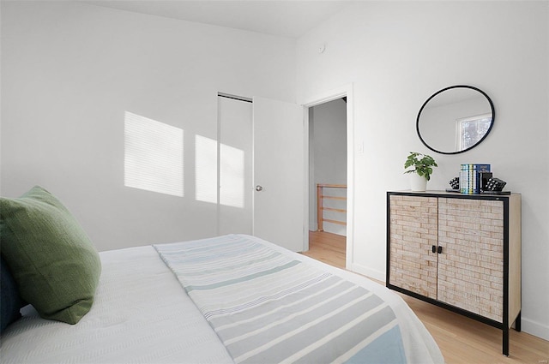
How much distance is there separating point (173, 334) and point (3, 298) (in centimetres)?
44

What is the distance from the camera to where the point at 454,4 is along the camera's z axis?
7.04ft

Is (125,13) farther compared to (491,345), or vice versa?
(125,13)

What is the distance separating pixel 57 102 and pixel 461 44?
11.8 ft

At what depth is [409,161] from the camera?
2.17 m

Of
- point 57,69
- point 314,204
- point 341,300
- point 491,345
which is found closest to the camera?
point 341,300

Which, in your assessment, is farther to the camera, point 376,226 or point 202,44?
point 202,44

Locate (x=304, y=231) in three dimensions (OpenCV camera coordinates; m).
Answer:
(0.42, 0.68, 3.81)

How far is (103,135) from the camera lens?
2.88 metres

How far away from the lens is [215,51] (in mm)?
3381

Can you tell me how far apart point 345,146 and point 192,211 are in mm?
3282

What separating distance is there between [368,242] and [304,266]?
5.89ft

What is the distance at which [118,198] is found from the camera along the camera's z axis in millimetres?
2934

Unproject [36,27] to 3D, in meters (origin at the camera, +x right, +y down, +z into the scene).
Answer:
(-2.25, -1.46, 2.62)

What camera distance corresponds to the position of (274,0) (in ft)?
9.48

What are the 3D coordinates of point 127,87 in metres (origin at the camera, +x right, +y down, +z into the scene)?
(-1.58, -1.01, 2.97)

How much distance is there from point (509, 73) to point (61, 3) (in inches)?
154

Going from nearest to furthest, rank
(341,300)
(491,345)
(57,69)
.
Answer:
1. (341,300)
2. (491,345)
3. (57,69)

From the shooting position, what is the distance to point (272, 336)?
0.74 m

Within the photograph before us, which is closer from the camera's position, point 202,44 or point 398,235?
point 398,235

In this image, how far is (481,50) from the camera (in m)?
2.01

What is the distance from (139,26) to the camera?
3.02 metres

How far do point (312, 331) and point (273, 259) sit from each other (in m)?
0.62
